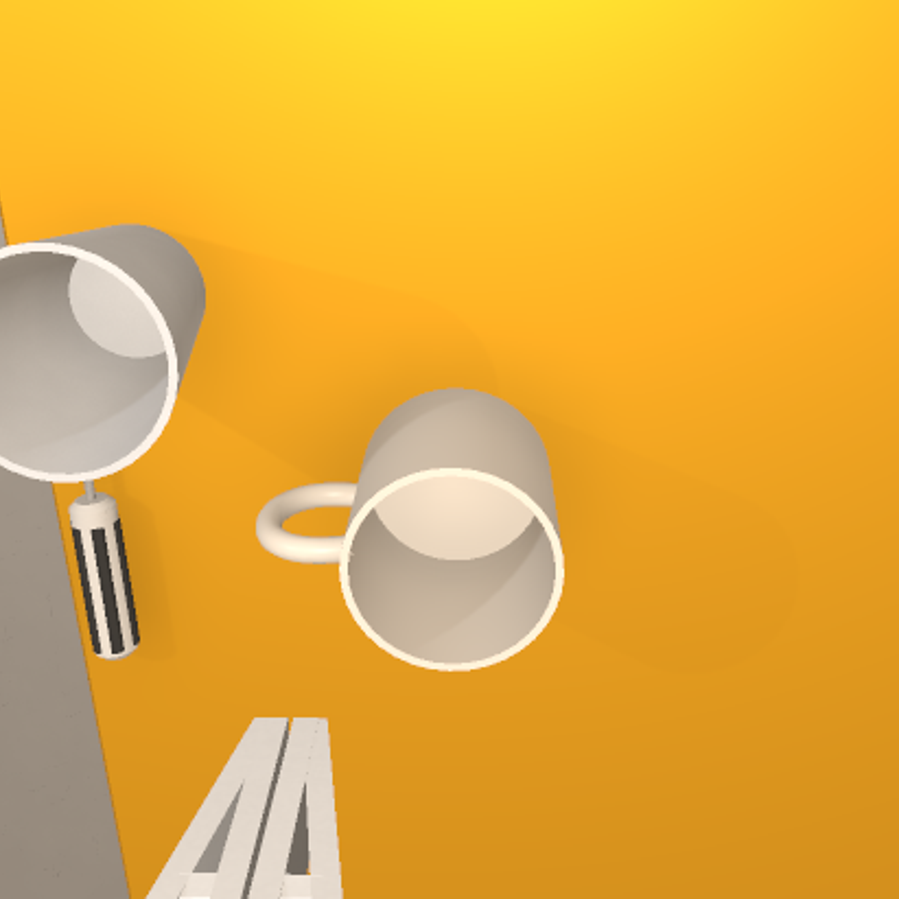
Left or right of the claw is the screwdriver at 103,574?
For the screwdriver at 103,574, it's left.
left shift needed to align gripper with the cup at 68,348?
Yes.
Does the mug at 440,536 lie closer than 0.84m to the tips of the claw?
Yes.
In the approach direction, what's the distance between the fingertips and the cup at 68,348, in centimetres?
Still 33.6cm.
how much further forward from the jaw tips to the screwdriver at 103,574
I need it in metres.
It's 0.330m.
